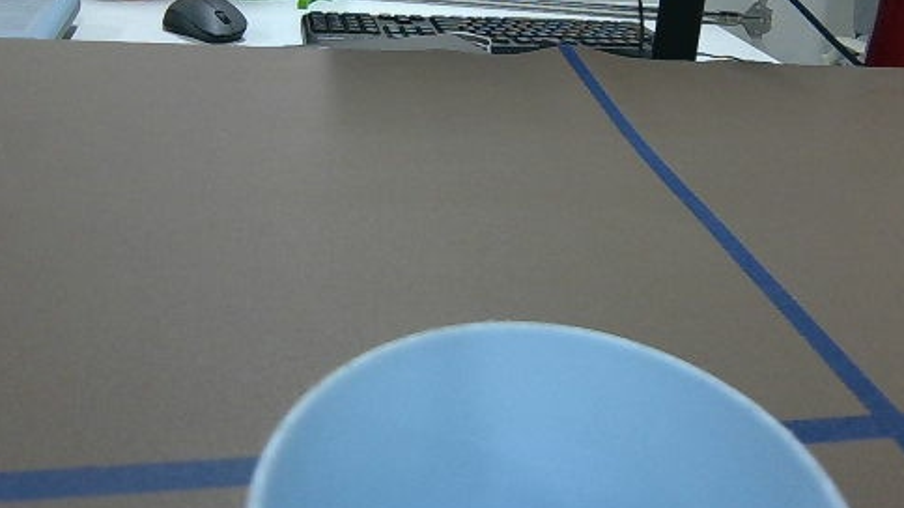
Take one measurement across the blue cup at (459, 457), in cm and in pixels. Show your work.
Physical size: about 7.6 cm
Edges: (262, 457), (811, 457)
Apparent size = 811 - 262 = 549 px
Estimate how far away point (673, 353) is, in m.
0.288
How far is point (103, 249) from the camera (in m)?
0.317
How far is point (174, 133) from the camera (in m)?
0.426
